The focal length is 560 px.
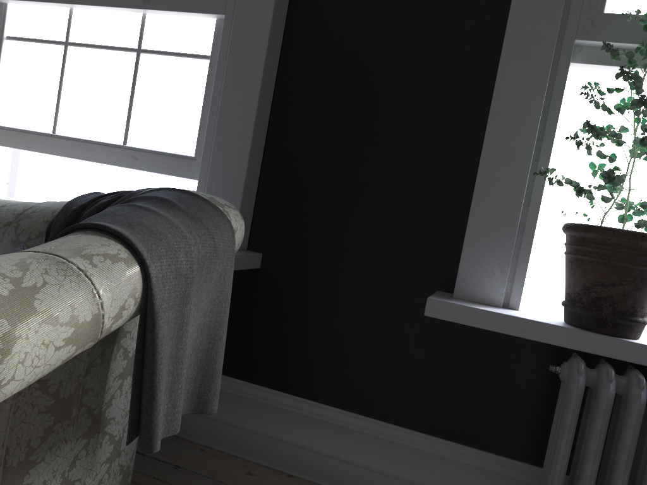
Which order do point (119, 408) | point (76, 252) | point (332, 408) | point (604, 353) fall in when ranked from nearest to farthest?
point (76, 252) → point (119, 408) → point (604, 353) → point (332, 408)

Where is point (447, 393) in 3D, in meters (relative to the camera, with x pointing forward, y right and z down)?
(2.26, 0.50, 0.56)

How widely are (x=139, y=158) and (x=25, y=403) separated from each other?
1.67 metres

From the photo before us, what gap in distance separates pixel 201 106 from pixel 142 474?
5.20 ft

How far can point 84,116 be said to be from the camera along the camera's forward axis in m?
2.75

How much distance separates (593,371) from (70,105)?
259 centimetres

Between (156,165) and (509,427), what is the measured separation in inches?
74.6

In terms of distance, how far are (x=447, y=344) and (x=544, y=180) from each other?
755 mm

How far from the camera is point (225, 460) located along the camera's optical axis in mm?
2452

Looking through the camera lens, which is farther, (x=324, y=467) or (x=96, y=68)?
(x=96, y=68)

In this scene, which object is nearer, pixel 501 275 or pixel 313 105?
pixel 501 275

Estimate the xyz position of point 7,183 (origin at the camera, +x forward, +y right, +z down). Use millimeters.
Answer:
(3305, -1862, -415)

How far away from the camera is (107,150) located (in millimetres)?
2675

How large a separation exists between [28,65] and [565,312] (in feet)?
9.07

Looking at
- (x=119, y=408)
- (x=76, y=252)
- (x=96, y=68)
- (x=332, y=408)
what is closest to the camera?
(x=76, y=252)

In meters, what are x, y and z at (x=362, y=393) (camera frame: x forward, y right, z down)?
(2.36, 0.17, 0.59)

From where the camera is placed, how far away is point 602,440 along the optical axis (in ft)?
5.68

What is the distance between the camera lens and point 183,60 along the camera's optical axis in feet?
8.44

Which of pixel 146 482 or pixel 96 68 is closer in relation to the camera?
pixel 146 482

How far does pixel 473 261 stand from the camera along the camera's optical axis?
2079 mm

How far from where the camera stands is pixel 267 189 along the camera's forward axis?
2.48 meters

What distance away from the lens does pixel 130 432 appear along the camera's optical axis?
1156 mm

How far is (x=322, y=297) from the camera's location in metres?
2.41
